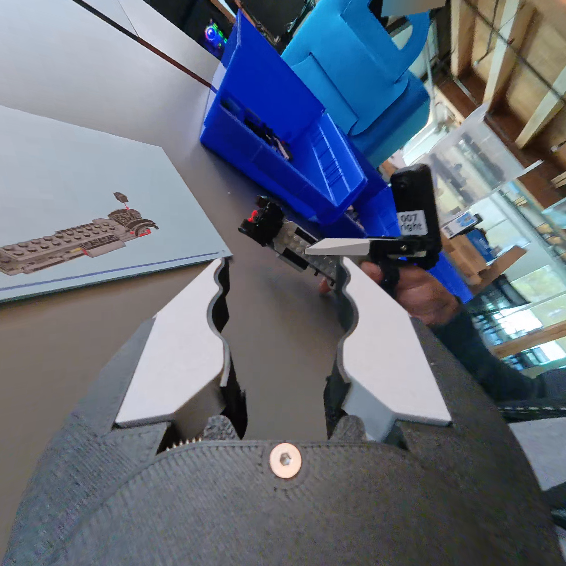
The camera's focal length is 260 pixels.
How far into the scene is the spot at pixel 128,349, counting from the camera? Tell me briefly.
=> Somewhere near 7.9 cm.
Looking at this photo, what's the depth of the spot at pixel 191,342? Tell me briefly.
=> The spot at pixel 191,342 sits about 8.1 cm away.
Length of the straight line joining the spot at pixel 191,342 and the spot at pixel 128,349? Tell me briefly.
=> About 1.9 cm.
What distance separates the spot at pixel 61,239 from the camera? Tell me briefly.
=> About 14.0 cm.
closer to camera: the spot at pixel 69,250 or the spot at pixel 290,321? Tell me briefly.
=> The spot at pixel 69,250 is nearer the lens.
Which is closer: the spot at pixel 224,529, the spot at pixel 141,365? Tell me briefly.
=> The spot at pixel 224,529 is the nearer one.
